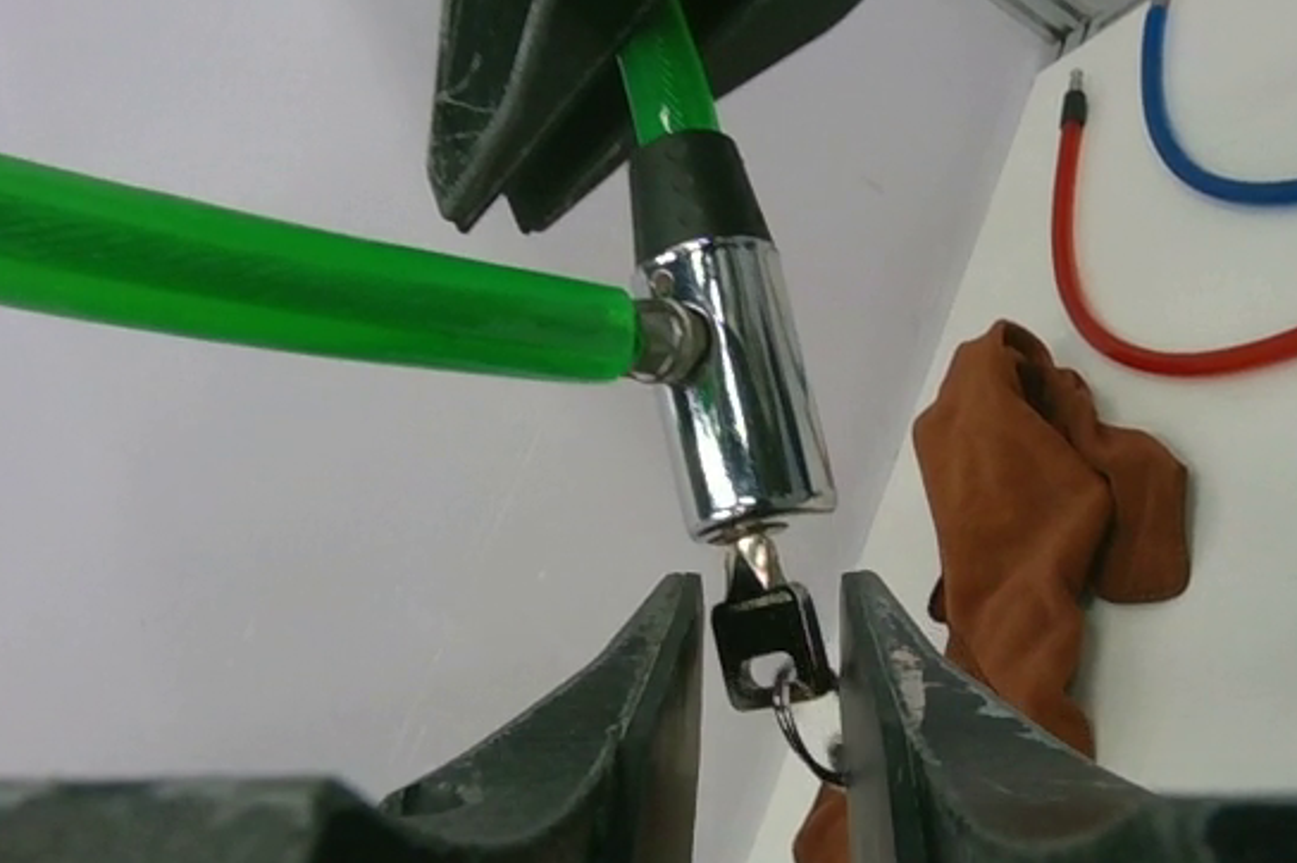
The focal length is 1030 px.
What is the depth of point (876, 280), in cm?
79.4
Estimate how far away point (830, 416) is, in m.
0.770
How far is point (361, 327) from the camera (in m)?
0.099
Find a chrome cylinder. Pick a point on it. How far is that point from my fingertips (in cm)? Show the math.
Where the fingertips would meet: pixel (773, 590), depth ≈ 14.9 cm
Chrome cylinder: pixel (745, 432), depth ≈ 13.7 cm
Ahead = object depth − fingertip depth = 13.7 − 14.9 = -1.2 cm
Right of the fingertips ≈ -0.4 cm
Down from the fingertips ≈ -2.2 cm
Total distance = √(ahead² + right² + down²) = √((-1.2)² + (-0.4)² + (-2.2)²) = 2.5 cm
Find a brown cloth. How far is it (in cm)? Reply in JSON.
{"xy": [1055, 487], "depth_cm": 51.6}
